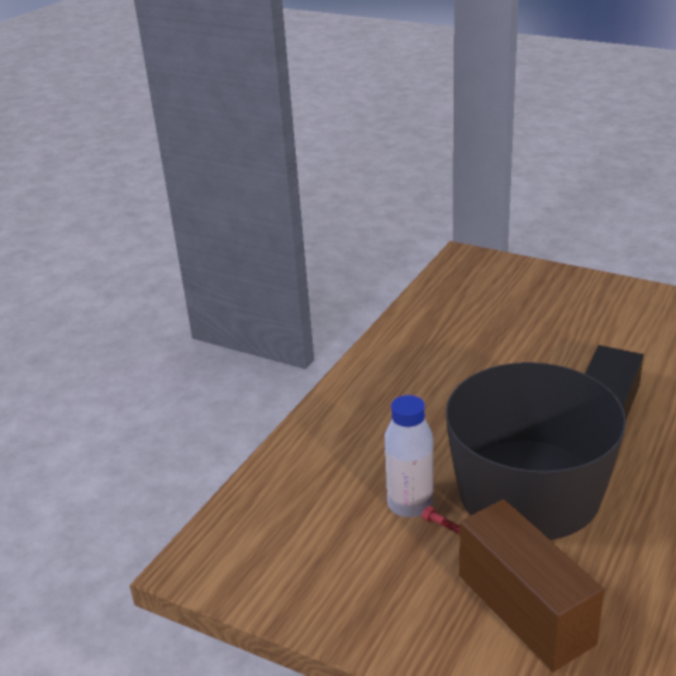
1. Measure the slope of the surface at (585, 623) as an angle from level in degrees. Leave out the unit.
90
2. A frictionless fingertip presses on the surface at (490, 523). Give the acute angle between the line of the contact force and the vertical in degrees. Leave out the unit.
0
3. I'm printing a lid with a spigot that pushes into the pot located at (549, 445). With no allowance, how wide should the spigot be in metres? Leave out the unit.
0.16
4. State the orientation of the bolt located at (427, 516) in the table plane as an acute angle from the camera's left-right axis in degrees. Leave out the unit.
42
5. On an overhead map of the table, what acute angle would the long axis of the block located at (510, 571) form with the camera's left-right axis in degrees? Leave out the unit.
59
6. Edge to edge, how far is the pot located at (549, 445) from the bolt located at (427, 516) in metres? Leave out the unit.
0.02
